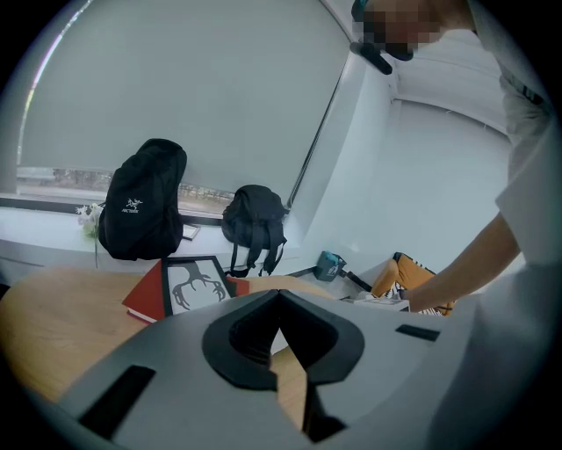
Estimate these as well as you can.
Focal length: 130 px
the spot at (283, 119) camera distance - 69.0 cm
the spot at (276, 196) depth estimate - 82.1 cm
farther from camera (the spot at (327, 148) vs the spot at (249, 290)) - The spot at (327, 148)
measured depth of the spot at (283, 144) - 78.1 cm
